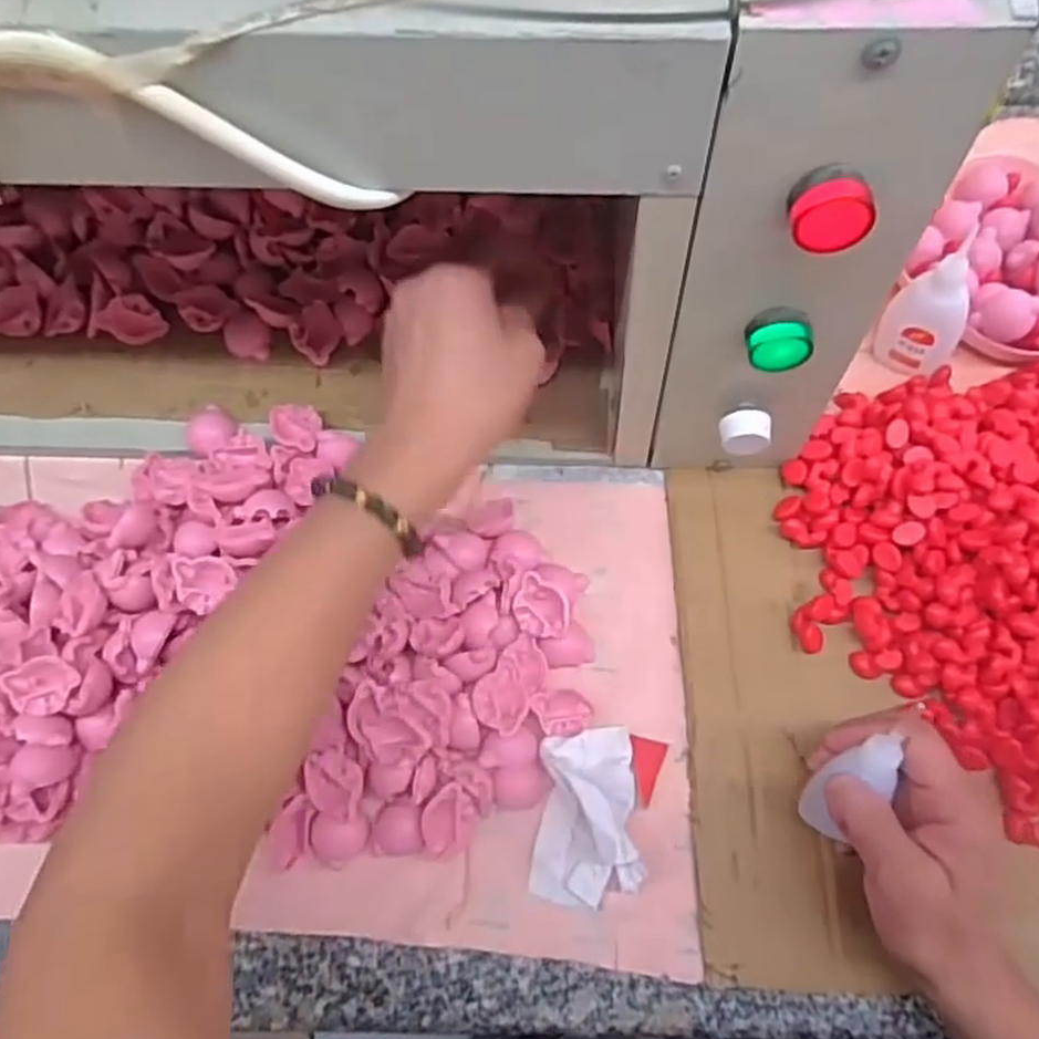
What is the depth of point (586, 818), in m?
0.391
